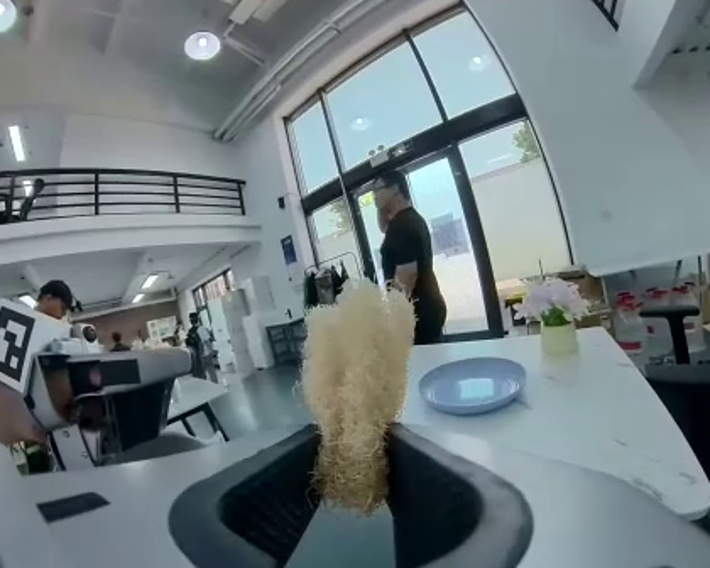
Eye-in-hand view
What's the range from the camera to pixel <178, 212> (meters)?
3.699

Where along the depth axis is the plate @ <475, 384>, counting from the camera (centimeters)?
56.7

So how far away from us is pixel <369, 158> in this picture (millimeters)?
3447

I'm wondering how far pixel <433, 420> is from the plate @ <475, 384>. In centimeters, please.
17.5

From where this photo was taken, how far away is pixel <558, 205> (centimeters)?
224.5

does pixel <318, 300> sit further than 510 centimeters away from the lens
No

